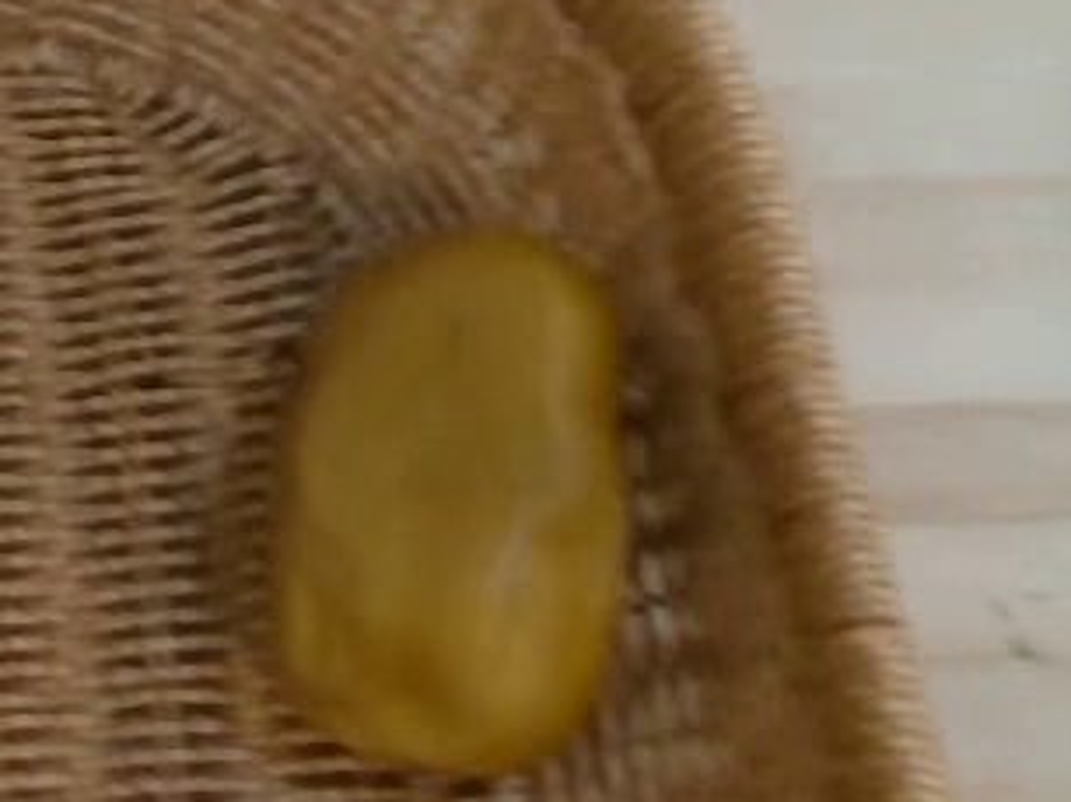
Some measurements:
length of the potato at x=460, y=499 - 8.8cm
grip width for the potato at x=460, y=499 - 5.4cm
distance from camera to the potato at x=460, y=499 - 32.4cm
